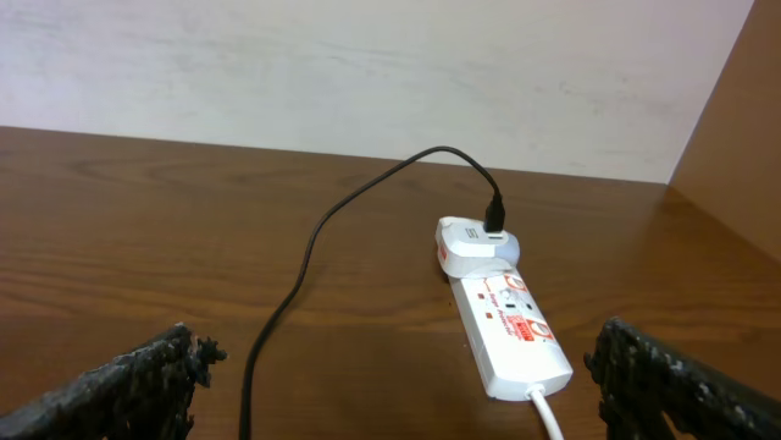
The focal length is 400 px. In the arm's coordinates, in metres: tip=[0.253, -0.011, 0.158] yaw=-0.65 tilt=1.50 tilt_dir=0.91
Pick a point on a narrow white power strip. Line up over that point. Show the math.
Narrow white power strip: at (525, 368)
Spot straight below the gripper: below the image
Offset right in the image: about 0.111 m
Offset up in the image: about 0.126 m
Image right, in the arm's axes = (cos(yaw), sin(yaw)) = (cos(-0.65), sin(-0.65)) = (0.796, -0.605)
Image up, in the arm's axes = (-sin(yaw), cos(yaw)) = (0.605, 0.796)
Move = offset right * image right + offset up * image up = 0.111 * (0.796, -0.605) + 0.126 * (0.605, 0.796) = (0.165, 0.033) m
Goal = tip + move = (0.253, -0.011) + (0.165, 0.033) = (0.418, 0.022) m
Length of the move = sqrt(0.165^2 + 0.033^2) = 0.168 m
Lined up to begin with (within 0.02 m)? 0.168 >= 0.02, so no
